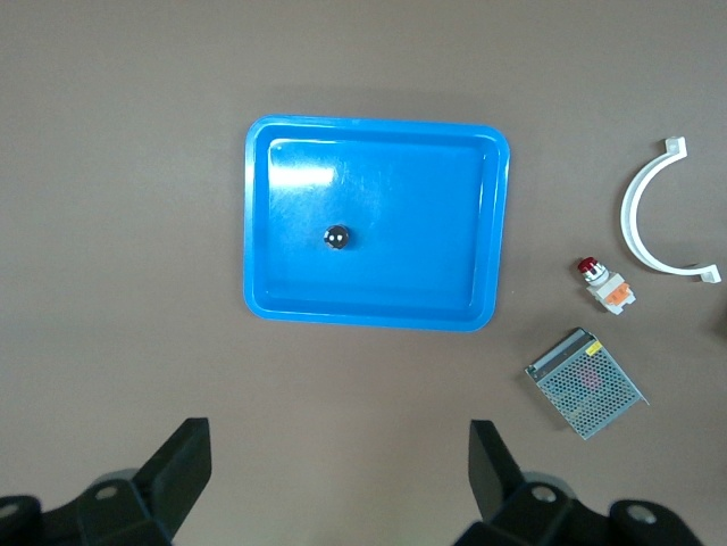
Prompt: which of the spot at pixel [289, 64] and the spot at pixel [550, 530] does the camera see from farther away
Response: the spot at pixel [289, 64]

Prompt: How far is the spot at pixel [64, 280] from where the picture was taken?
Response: ~620 mm

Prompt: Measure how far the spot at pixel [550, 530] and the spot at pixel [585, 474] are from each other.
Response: ~668 mm

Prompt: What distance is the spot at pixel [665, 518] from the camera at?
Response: ~94 mm

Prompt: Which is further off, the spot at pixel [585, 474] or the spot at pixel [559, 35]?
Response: the spot at pixel [585, 474]

